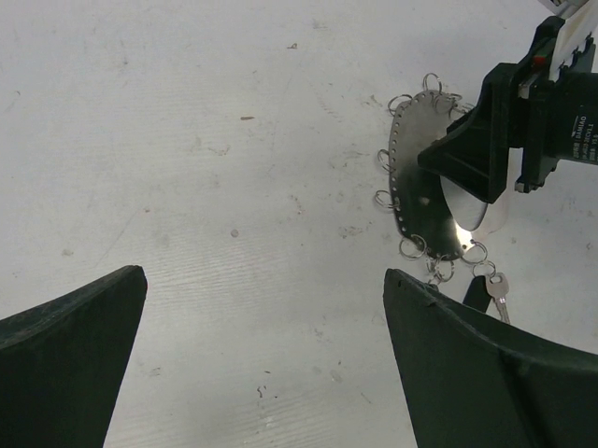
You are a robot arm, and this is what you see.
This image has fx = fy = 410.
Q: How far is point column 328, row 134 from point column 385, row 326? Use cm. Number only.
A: 18.1
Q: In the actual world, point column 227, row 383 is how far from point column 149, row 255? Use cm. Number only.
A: 12.1
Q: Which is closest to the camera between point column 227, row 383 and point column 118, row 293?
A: point column 118, row 293
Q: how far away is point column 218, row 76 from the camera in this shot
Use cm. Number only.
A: 38.0
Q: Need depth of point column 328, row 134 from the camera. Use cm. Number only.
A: 38.4
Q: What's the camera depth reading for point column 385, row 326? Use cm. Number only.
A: 34.7
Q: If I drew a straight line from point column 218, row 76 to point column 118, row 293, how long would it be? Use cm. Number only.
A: 30.5
